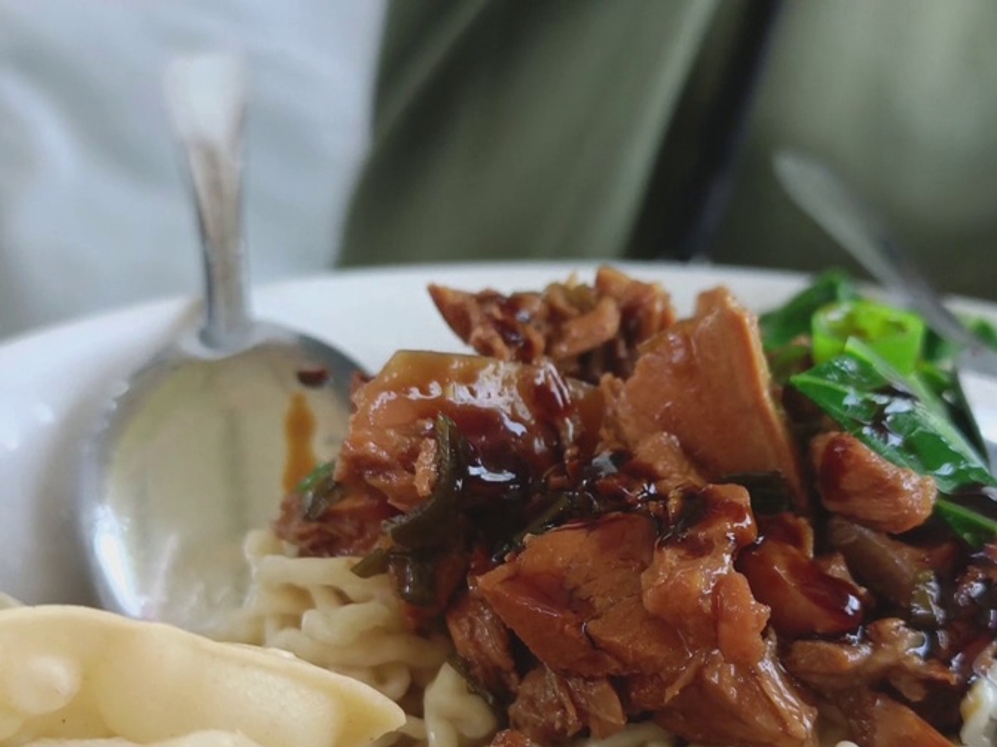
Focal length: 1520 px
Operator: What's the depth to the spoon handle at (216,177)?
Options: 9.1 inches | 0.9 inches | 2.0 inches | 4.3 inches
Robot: 9.1 inches
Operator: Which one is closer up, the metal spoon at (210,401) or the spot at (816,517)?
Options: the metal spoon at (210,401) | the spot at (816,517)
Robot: the spot at (816,517)
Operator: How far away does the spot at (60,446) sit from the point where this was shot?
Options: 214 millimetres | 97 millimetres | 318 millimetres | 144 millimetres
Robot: 214 millimetres
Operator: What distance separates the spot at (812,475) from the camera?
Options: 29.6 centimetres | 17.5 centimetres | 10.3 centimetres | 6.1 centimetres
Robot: 17.5 centimetres
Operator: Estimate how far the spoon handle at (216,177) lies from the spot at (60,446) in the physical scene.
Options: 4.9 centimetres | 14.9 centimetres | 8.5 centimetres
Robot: 4.9 centimetres
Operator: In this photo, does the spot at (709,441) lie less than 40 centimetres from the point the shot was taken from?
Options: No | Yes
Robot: Yes
